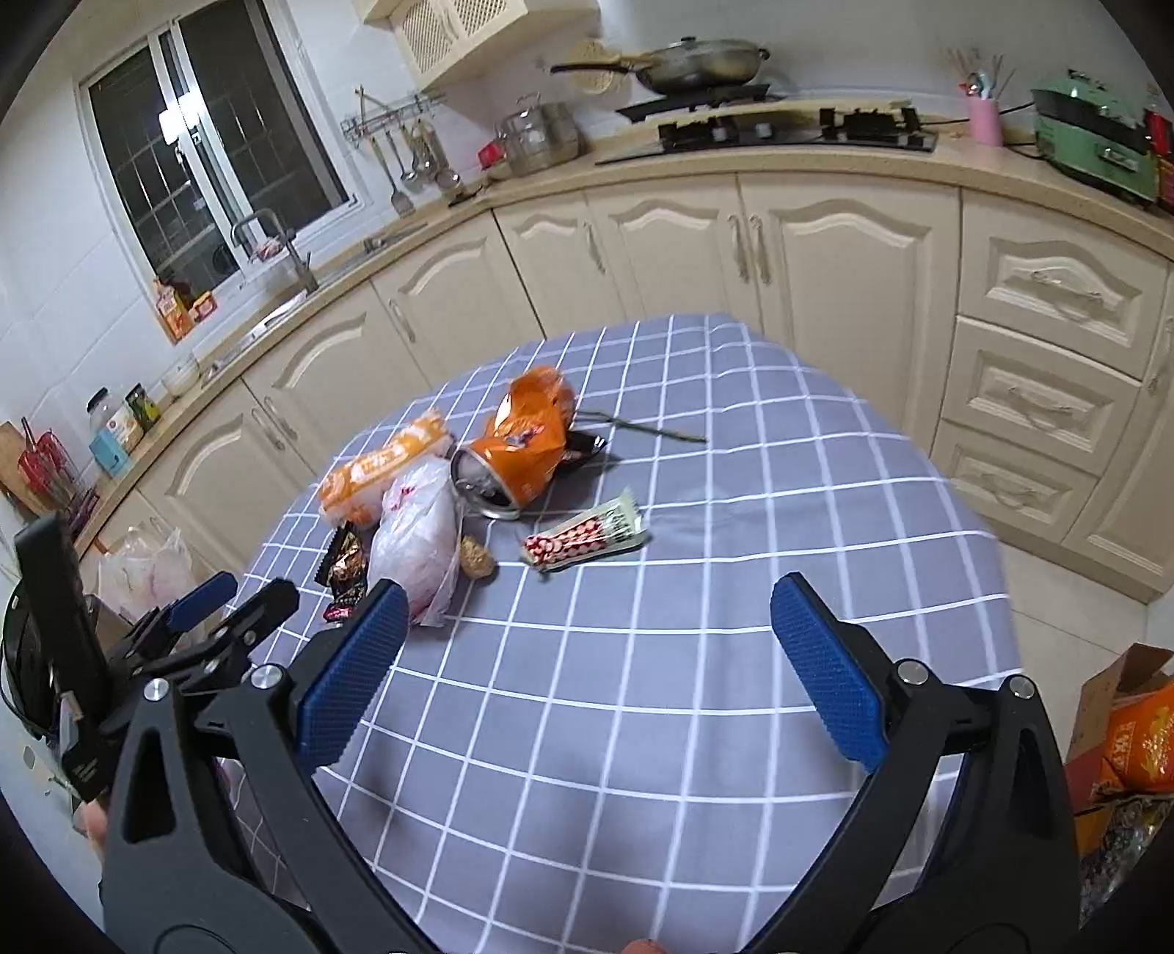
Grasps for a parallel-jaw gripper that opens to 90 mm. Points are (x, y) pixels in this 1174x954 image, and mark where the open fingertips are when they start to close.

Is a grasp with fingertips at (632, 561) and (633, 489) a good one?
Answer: Yes

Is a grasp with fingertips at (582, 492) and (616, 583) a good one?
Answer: No

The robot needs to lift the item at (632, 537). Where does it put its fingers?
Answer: [[511, 569], [655, 502]]

